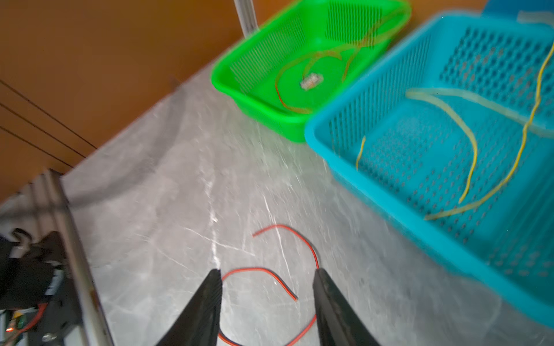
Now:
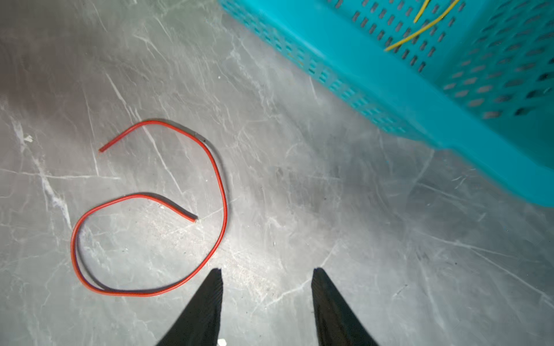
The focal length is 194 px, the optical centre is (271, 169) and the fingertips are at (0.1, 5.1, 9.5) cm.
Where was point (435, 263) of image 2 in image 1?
out of view
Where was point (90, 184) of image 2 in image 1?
[237, 254]
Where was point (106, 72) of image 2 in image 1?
[264, 195]
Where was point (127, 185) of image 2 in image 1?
[257, 261]
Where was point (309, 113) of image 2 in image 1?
[384, 244]
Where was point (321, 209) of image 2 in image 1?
[397, 324]
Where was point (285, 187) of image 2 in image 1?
[366, 295]
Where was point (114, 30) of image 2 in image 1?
[273, 177]
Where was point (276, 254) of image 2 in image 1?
out of view
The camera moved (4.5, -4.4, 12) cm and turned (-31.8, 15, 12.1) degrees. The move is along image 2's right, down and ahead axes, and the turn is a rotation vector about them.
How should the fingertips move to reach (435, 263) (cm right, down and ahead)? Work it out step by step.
Match in image 1: out of view, so can't triangulate
Depth ≈ 17.8 cm
Right of the camera ≈ 15.1 cm
Down from the camera ≈ 8.1 cm
Offset = (right, down, depth) - fingertips = (15.1, 8.1, 17.8) - (0.1, 5.1, 9.5) = (15.0, 3.0, 8.3) cm
Would the fingertips close on that exact spot? no
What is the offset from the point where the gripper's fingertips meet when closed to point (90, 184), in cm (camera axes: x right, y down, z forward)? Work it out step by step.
Match in image 1: (237, 254)
Lens distortion: small
Without the rotation = (237, 254) rotated by (31.8, -15, -12.1) degrees = (193, 154)
Disparity in x = 193 - 90 = 103 px
Pixels from centre = 193 - 271 = -78 px
Depth = (focal length × move right - pixels from centre × move ahead) / disparity = (194 × 4.5 - (-78) × 12) / 103 = (873 - (-936)) / 103 = 1809 / 103 = 17.6 cm
Right of the camera = (x - centre x) × depth / focal length = (90 - 271) × 17.6 / 194 = -16.4 cm
Down from the camera = (y - centre y) × depth / focal length = (184 - 169) × 17.6 / 194 = 1.4 cm
Offset = (right, down, depth) - fingertips = (-16.4, 1.4, 17.6) - (0.1, 5.1, 9.5) = (-16.5, -3.7, 8.1) cm
Would the fingertips close on that exact spot? no
